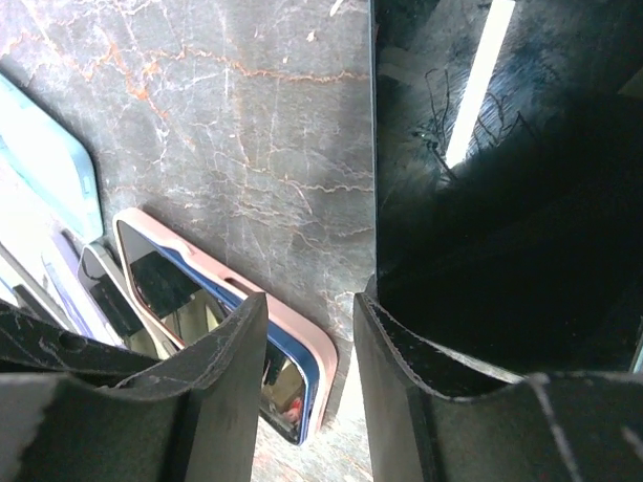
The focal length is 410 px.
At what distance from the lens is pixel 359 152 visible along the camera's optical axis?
12.8cm

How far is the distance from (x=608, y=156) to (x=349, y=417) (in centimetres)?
14.8

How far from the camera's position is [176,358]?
0.289 feet

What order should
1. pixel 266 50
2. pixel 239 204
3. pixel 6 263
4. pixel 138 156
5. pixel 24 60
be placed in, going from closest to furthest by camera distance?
pixel 266 50 < pixel 239 204 < pixel 138 156 < pixel 24 60 < pixel 6 263

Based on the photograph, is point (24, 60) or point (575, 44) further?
point (24, 60)

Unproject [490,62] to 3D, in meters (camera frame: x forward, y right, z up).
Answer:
(0.094, 0.038, 0.041)

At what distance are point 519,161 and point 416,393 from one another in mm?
62

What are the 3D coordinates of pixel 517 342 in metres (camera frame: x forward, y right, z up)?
(0.113, 0.054, -0.028)

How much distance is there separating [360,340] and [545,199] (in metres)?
0.068

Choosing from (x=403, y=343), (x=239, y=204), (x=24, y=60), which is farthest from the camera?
(x=24, y=60)

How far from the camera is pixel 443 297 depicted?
12.2cm

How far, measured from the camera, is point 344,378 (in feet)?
0.581

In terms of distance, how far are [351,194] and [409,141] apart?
0.031 metres

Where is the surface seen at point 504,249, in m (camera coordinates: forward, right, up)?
(0.105, 0.047, -0.002)

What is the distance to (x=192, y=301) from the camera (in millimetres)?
210

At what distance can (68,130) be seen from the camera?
0.825 feet

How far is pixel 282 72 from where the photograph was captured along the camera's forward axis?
134 mm

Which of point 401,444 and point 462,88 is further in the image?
point 462,88

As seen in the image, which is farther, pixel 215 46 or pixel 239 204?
pixel 239 204

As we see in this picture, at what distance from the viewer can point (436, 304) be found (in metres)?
0.124

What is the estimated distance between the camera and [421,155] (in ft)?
0.362

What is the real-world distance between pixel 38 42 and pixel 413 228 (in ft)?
0.805

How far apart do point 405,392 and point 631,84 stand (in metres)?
0.072
